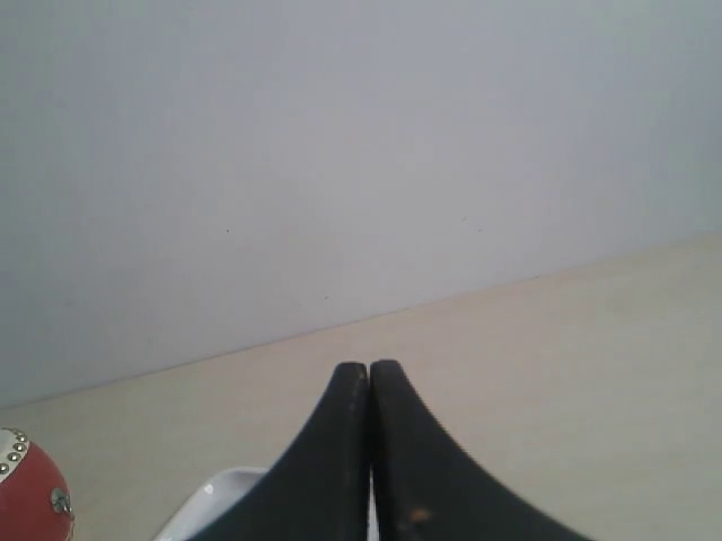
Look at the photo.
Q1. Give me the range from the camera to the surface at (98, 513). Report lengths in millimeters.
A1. 508

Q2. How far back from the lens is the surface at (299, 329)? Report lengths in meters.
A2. 0.729

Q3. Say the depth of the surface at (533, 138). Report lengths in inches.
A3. 25.1

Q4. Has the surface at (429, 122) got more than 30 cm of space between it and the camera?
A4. Yes

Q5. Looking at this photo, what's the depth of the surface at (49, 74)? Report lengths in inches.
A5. 23.4

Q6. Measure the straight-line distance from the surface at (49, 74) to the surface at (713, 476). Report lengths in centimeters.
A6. 69.5

